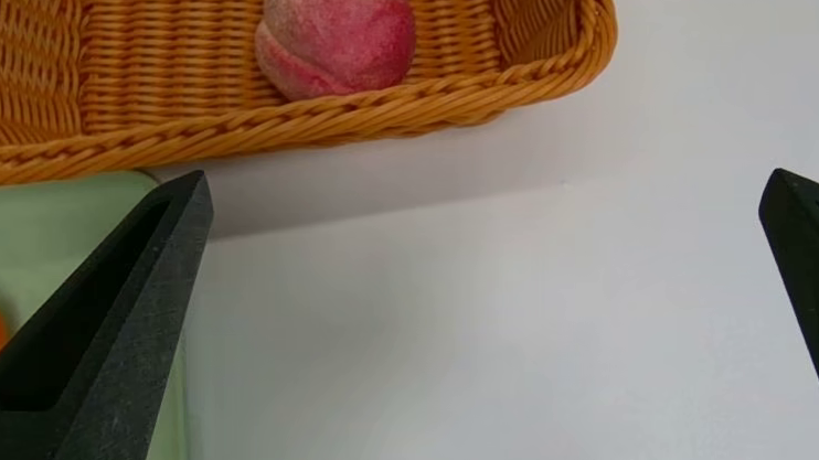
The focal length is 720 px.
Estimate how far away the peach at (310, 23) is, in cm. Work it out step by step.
Real span ~ 7.2 cm
Edge pixels: (256, 30), (411, 12)
Apparent span = sqrt((411 - 256)**2 + (30 - 12)**2) = 156 px
Depth = focal length * real span / apparent span = 720 * 7.2 / 156 = 33.2 cm
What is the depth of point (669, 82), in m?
0.39
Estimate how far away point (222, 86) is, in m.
0.38
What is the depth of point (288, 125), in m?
0.28
